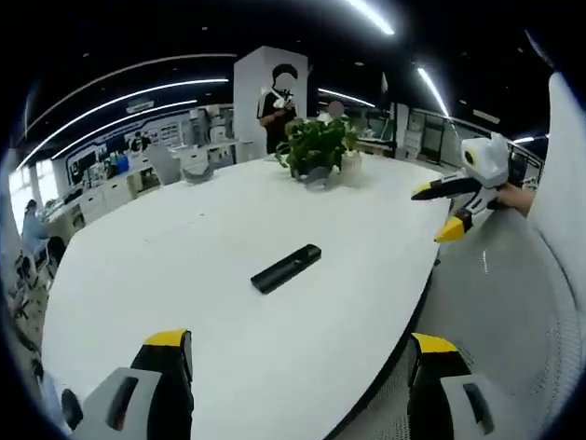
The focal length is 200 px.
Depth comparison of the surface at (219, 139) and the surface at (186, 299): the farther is the surface at (219, 139).
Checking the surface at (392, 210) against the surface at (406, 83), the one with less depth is the surface at (392, 210).
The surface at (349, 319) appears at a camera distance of 25 centimetres.
